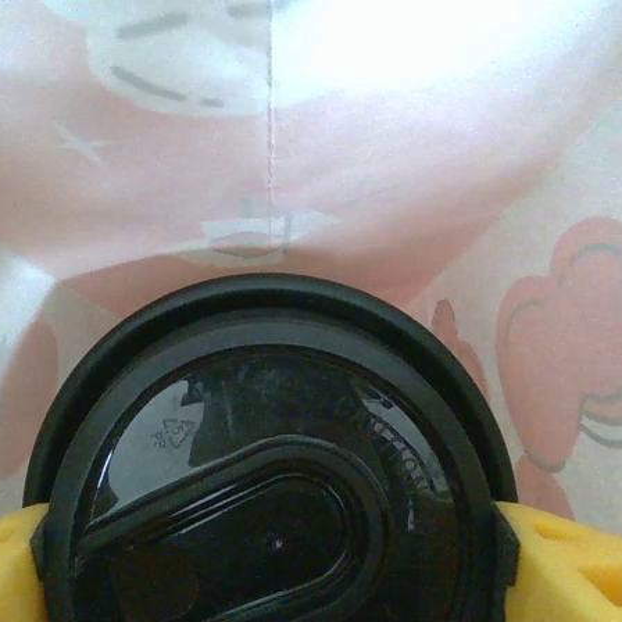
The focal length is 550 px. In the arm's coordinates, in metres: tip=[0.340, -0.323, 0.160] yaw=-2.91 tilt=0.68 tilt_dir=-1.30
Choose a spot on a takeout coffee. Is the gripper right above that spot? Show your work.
Takeout coffee: at (267, 486)
Going straight down, the gripper lands at: (276, 535)
Error right in the picture ~ -0.001 m
Error up in the picture ~ 0.008 m
Picture right, in the arm's axes = (cos(yaw), sin(yaw)) = (cos(-2.91), sin(-2.91)) = (-0.973, -0.230)
Picture up, in the arm's axes = (-sin(yaw), cos(yaw)) = (0.230, -0.973)
Move = error right * picture right + error up * picture up = -0.001 * (-0.973, -0.230) + 0.008 * (0.230, -0.973) = (0.003, -0.008) m
Goal = tip + move = (0.340, -0.323) + (0.003, -0.008) = (0.343, -0.331) m
Distance to move = sqrt(0.003**2 + (-0.008)**2) = 0.009 m
Lined up (within 0.02 m)? 0.009 < 0.02, so yes
